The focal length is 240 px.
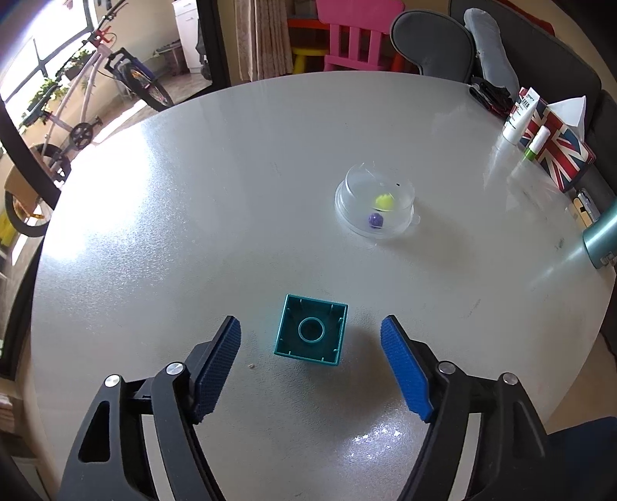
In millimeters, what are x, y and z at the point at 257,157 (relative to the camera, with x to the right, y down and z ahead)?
(-50, -96, 201)

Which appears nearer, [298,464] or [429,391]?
[429,391]

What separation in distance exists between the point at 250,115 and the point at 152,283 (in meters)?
0.216

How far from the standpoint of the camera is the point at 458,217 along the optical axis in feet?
0.567

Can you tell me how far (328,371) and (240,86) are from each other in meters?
0.388

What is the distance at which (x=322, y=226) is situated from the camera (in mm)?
167

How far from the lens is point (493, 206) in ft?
0.594

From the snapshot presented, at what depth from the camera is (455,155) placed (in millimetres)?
211

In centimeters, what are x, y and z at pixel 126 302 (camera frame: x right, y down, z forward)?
(-14.3, 3.1, 14.0)

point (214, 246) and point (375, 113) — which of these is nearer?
point (214, 246)

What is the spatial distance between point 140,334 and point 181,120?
0.275 meters

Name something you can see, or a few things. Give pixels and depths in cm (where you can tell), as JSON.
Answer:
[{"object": "teal hollow toy block", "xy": [311, 329], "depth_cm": 11.6}, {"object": "white round table", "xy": [231, 192], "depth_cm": 18.2}, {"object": "clear plastic lid", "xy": [376, 205]}]

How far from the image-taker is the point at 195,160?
0.203 metres

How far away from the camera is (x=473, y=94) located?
0.308 metres

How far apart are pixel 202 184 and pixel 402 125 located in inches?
8.97

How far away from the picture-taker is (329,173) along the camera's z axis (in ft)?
0.624

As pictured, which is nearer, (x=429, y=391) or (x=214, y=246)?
(x=429, y=391)

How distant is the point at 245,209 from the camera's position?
0.174 metres
